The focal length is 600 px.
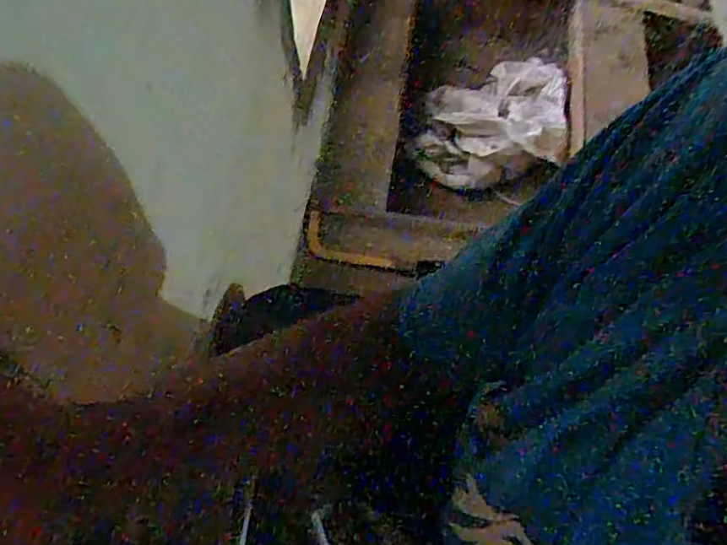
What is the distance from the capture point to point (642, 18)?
3.858ft

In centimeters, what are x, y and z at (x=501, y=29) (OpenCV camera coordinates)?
(32.0, -56.5, 139.7)

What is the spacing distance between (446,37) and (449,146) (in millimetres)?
346

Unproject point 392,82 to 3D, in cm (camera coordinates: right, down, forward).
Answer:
(5.8, -38.5, 121.5)

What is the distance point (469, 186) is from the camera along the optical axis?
123.5 centimetres

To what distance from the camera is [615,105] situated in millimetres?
1189

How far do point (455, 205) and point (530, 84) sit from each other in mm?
295

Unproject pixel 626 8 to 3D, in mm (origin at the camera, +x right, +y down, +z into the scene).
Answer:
(524, -527, 1200)

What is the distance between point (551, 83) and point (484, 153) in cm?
20.6

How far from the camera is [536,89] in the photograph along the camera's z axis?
1.235 meters

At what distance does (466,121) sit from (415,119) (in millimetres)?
104

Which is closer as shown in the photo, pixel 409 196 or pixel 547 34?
pixel 409 196

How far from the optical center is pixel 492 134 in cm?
119.6

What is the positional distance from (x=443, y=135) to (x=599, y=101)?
1.008 feet

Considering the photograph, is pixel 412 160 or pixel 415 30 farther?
pixel 415 30

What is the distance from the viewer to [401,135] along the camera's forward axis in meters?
1.241

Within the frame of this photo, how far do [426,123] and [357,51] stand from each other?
197mm

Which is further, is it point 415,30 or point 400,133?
point 415,30

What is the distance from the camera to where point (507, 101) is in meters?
1.241

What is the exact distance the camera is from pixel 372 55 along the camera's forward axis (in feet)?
3.928

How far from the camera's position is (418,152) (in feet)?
4.042
